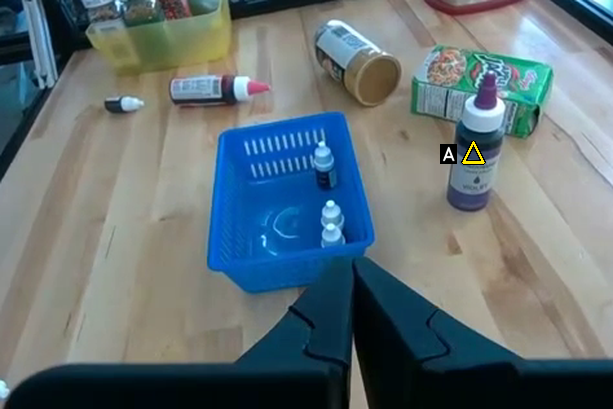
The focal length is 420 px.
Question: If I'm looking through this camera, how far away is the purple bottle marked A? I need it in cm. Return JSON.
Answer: {"result_cm": 30.8}

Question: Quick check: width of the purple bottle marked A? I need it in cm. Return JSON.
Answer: {"result_cm": 3.4}

